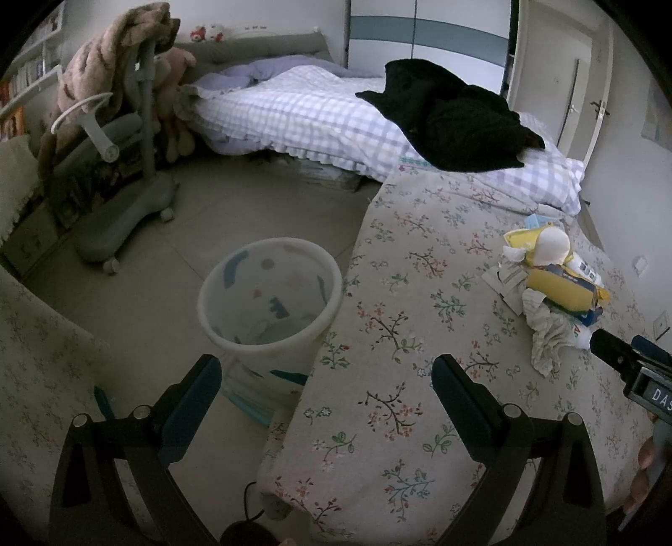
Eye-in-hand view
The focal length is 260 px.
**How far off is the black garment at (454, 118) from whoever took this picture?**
434mm from the camera.

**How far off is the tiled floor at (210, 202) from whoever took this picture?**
955mm from the camera.

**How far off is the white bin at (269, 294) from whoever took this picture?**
429mm from the camera.

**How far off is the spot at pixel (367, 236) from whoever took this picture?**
362mm from the camera.

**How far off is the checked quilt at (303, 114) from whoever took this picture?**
664mm from the camera.

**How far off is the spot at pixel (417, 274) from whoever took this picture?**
309mm from the camera.

